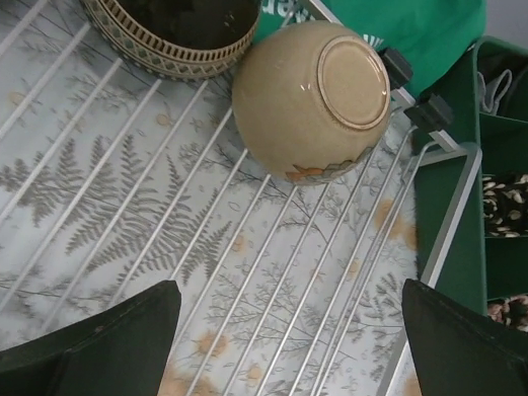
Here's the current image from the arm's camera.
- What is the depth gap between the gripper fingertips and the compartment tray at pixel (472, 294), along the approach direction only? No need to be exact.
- 11 cm
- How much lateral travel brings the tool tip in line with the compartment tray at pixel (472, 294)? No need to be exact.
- 16 cm right
